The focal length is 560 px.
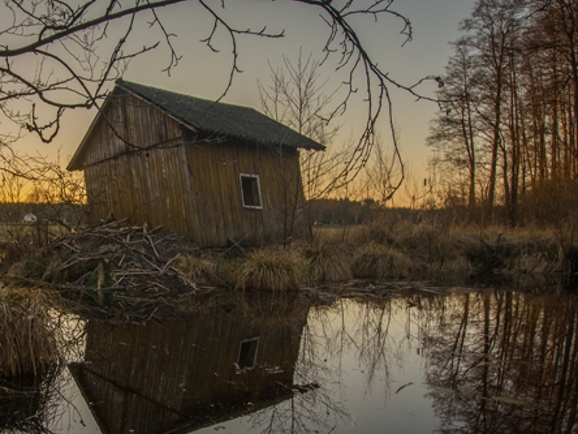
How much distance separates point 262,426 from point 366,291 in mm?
8819

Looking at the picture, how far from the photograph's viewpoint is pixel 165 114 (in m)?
15.9

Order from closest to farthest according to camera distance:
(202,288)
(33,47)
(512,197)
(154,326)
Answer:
(33,47)
(154,326)
(202,288)
(512,197)

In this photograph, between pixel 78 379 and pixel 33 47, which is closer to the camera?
pixel 33 47

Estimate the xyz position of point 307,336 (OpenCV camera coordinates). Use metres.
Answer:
(0.22, 1.70, 8.25)

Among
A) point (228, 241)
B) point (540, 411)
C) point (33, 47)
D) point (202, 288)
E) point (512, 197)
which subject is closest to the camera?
point (33, 47)

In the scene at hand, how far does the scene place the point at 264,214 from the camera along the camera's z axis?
18.0 meters

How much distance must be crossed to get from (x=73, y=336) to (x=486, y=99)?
20.5 meters

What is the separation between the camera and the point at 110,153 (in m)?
16.9

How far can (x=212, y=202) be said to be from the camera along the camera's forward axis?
16.1 m

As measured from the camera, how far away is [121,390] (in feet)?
18.0

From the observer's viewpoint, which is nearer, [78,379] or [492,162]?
[78,379]

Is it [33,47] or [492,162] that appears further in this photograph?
[492,162]

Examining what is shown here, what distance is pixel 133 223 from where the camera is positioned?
1637 cm

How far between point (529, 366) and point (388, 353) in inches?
61.0

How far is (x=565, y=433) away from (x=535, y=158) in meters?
22.5

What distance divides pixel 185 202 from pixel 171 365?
31.6ft

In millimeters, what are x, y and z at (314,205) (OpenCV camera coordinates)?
(797, -438, 20652)

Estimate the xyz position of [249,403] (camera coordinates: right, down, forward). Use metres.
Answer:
(-0.39, 1.72, 5.27)

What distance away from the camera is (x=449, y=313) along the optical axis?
10763mm

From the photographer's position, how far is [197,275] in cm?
1343

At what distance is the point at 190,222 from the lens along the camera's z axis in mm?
15592

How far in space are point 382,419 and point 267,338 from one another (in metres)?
3.05
